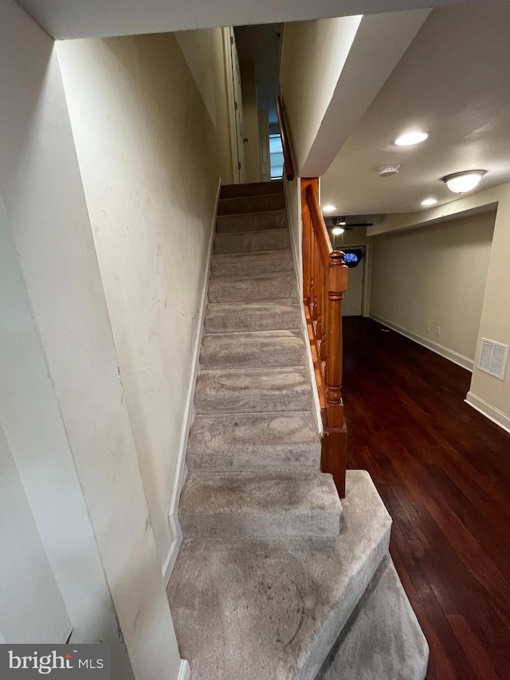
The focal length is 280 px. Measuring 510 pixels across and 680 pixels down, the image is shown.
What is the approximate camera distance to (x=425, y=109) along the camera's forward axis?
1.19m

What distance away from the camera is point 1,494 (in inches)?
19.3

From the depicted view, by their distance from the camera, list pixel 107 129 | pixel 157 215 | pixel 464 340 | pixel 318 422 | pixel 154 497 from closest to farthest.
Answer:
pixel 107 129
pixel 154 497
pixel 157 215
pixel 318 422
pixel 464 340

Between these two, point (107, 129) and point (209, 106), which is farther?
point (209, 106)

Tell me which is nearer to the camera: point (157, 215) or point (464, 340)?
point (157, 215)

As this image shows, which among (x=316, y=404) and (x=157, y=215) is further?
(x=316, y=404)

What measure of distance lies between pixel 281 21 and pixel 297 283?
183cm

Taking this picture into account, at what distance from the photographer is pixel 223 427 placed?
165cm

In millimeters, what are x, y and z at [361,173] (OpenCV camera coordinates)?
(774, -1211, 2064)

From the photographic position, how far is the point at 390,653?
1.10m

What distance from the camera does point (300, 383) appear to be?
1760 millimetres

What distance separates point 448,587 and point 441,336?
3.87 m

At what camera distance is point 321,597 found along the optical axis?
1.10 meters

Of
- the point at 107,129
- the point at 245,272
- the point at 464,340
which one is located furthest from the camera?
the point at 464,340

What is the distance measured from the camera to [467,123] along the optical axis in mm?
1332

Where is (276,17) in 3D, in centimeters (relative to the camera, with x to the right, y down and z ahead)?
(4, -56, 50)

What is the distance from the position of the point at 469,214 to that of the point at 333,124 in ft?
11.3

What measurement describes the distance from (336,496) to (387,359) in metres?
3.40

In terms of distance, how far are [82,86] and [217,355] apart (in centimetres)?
142

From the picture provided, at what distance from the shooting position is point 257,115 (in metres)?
5.88

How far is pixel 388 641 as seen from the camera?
1.13m

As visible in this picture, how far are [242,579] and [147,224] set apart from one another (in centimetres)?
156

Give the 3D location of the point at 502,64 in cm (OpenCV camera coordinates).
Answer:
(81, -90, 92)
